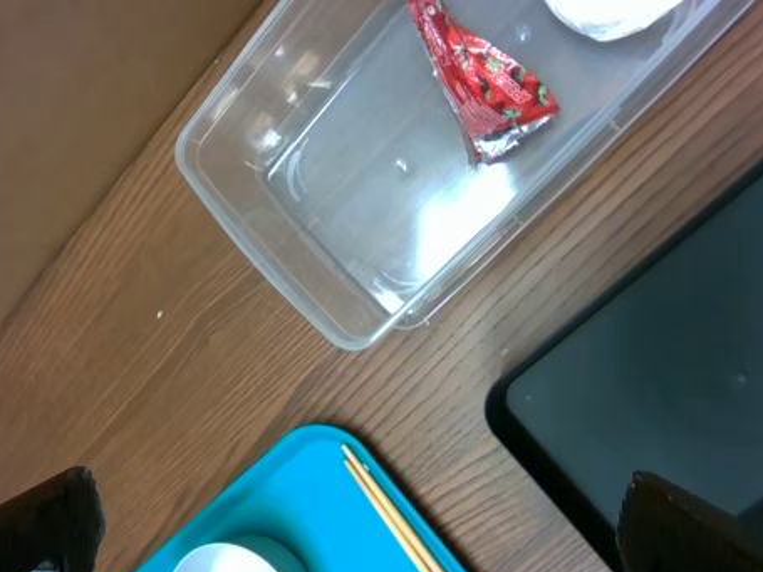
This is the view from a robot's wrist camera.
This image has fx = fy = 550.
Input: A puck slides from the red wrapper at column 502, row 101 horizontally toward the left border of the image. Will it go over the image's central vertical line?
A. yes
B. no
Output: A
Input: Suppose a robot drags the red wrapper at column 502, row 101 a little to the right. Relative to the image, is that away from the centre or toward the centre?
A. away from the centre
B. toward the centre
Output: A
